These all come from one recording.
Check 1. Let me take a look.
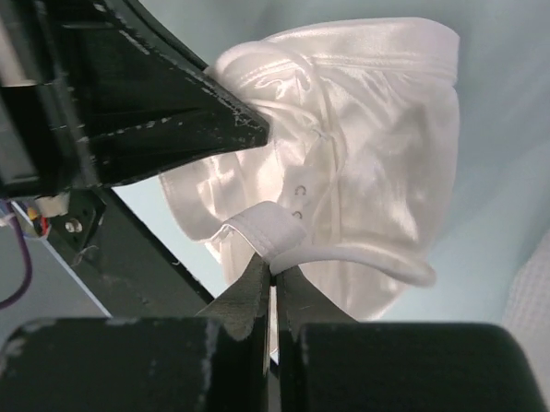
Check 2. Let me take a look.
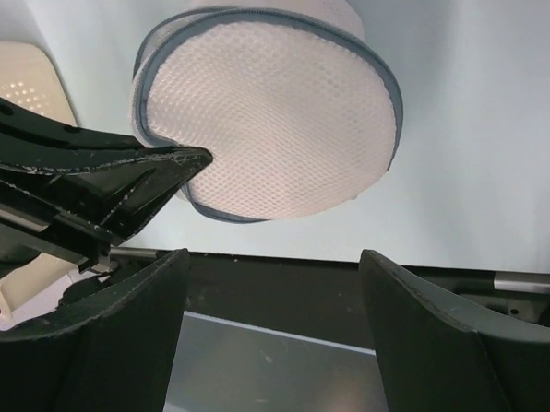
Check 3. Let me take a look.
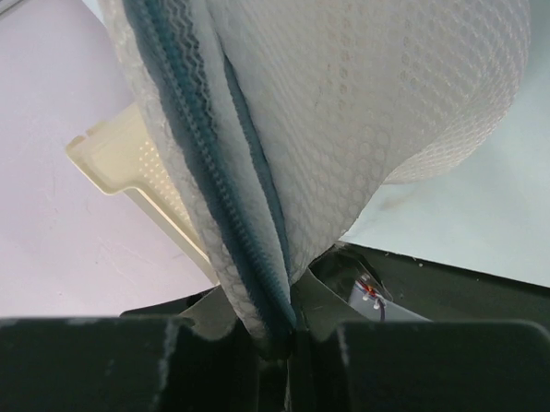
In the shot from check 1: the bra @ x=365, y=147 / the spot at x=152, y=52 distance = 9.8cm
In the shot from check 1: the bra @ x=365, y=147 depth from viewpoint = 16.9cm
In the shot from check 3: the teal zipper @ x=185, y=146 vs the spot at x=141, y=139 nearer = the teal zipper @ x=185, y=146
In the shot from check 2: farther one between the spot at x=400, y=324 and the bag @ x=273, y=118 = the bag @ x=273, y=118
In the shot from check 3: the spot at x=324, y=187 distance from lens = 10.5cm
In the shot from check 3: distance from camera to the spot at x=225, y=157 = 7.7cm
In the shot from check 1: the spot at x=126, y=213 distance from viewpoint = 30.0cm
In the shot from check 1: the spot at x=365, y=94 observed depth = 16.0cm
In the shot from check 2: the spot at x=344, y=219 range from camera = 38.6cm
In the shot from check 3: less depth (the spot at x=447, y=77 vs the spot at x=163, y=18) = the spot at x=163, y=18
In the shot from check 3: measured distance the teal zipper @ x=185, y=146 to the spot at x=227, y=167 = 1.1cm
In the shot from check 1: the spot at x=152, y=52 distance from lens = 13.2cm
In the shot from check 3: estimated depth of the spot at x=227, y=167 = 7.7cm
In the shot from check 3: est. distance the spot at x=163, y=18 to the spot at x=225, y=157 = 2.9cm
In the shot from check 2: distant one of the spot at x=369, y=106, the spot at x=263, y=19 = the spot at x=369, y=106
